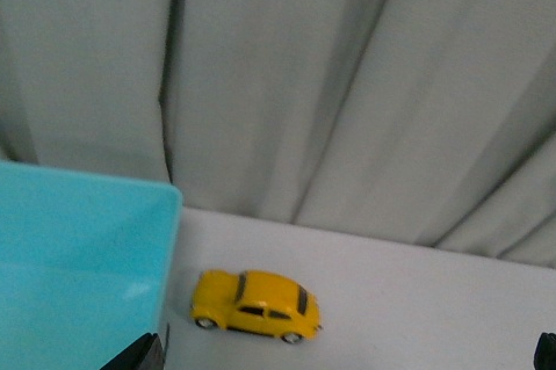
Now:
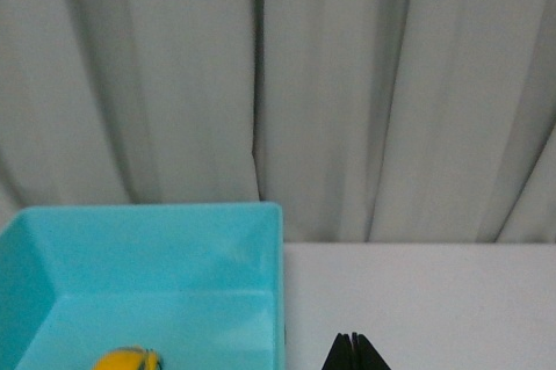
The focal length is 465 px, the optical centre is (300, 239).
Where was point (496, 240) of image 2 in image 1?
[435, 246]
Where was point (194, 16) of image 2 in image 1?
out of view
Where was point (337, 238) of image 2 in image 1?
[257, 213]
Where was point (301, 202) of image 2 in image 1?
[218, 168]
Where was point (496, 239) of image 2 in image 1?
[435, 244]
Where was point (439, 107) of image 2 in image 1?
[414, 96]
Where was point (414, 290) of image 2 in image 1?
[334, 300]
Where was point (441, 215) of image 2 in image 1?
[384, 212]
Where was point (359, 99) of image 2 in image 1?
[313, 62]
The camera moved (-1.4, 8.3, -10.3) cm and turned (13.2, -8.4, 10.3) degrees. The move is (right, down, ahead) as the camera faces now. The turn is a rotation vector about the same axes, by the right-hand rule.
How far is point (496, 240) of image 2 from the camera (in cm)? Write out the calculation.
Same point in image 1: (435, 246)
Lens distortion: small
Without the rotation = (435, 246) rotated by (-13.2, 8.4, -10.3) degrees = (526, 325)
Shift in y = 325 − 240 = 85 px
Pixels from centre = 325 − 239 = 86 px
Depth = (focal length × move down − pixels from centre × move ahead) / shift = (465 × 8.3 − 86 × (-10.3)) / 85 = (3859.5 − (-885.8)) / 85 = 4745.3 / 85 = 55.8 cm
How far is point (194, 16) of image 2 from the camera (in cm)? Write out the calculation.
Same point in image 1: out of view, so can't triangulate
Estimated depth ≈ 39.0 cm
